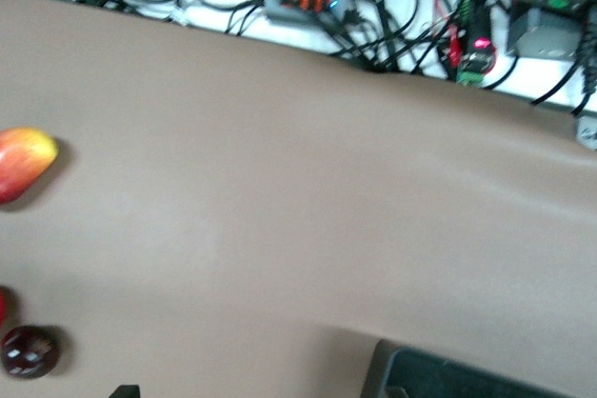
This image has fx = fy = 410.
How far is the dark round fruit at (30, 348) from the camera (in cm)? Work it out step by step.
Physical span: about 5.6 cm
Endpoints: (30, 326), (30, 378)
Span in pixels = 378 - 326 = 52 px
Distance = focal length * physical span / span in pixels = 410 * 5.6 / 52 = 44.2 cm
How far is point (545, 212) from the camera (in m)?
0.475
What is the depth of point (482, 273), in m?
0.474
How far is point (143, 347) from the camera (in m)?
0.483
